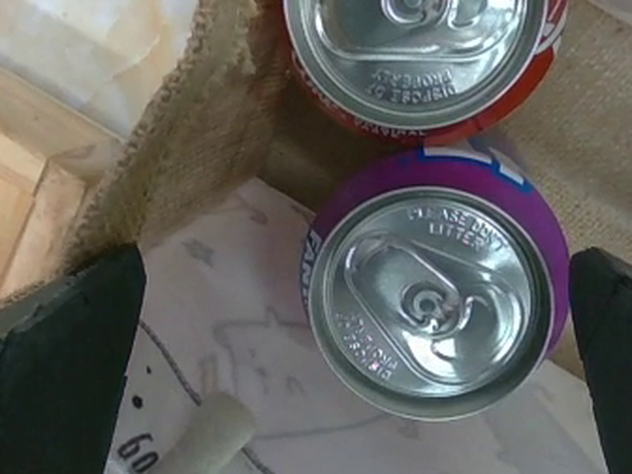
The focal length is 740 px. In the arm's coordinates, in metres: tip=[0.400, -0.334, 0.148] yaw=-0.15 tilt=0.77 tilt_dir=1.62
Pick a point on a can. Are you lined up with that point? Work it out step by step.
Can: at (437, 256)
Going straight down, the gripper lands at: (367, 255)
Error right in the image ≈ 0.015 m
Error up in the image ≈ 0.000 m
Image right, in the arm's axes = (cos(yaw), sin(yaw)) = (cos(-0.15), sin(-0.15)) = (0.989, -0.149)
Image up, in the arm's axes = (-sin(yaw), cos(yaw)) = (0.149, 0.989)
Move = error right × image right + error up × image up = 0.015 × (0.989, -0.149) + 0.000 × (0.149, 0.989) = (0.015, -0.002) m
Goal = tip + move = (0.400, -0.334) + (0.015, -0.002) = (0.415, -0.336) m
Length of the move = √(0.015² + (-0.002)²) = 0.015 m
Lined up (within 0.02 m)? 0.015 < 0.02, so yes
